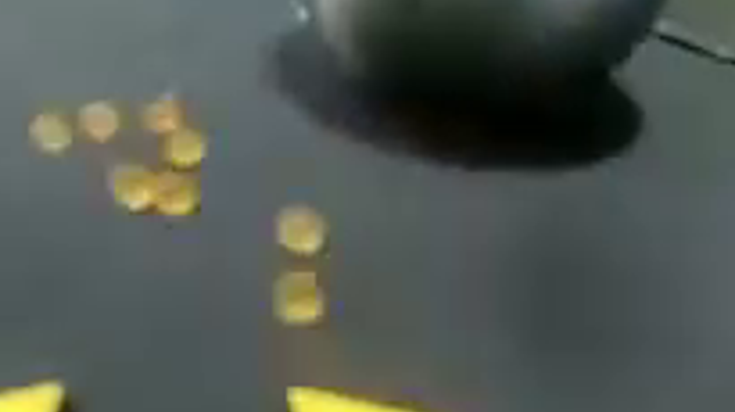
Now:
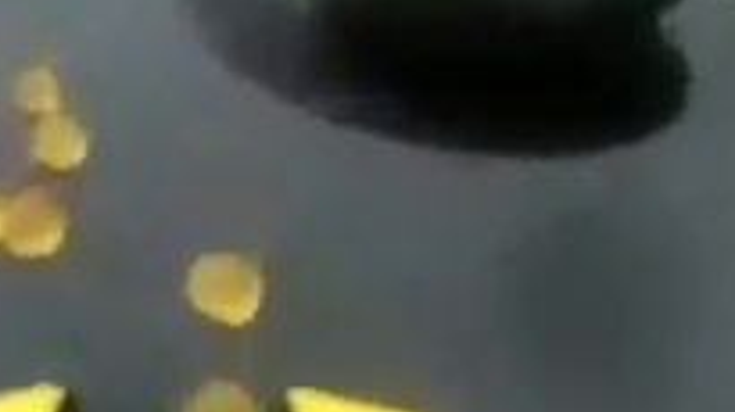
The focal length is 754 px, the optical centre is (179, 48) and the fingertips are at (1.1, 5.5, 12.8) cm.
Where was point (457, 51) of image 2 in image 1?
[468, 105]
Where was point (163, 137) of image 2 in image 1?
[246, 162]
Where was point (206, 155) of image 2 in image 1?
[287, 167]
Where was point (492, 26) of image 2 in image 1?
[495, 88]
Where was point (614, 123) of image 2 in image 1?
[604, 166]
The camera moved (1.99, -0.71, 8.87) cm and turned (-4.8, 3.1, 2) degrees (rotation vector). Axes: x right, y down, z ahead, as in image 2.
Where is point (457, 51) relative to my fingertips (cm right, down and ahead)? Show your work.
Match in image 1: (468, 105)
Lens distortion: too large to triangulate
Depth ≈ 21.3 cm
Right of the camera ≈ 8.2 cm
Down from the camera ≈ 0.1 cm
From the fingertips = (right, down, depth) - fingertips = (8.2, 0.1, 21.3) - (1.1, 5.5, 12.8) = (7.1, -5.4, 8.5) cm
Between the fingers? no
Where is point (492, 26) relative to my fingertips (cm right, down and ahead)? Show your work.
Match in image 1: (495, 88)
Lens distortion: too large to triangulate
Depth ≈ 19.4 cm
Right of the camera ≈ 8.6 cm
Down from the camera ≈ -0.6 cm
From the fingertips = (right, down, depth) - fingertips = (8.6, -0.6, 19.4) - (1.1, 5.5, 12.8) = (7.5, -6.1, 6.6) cm
Between the fingers? no
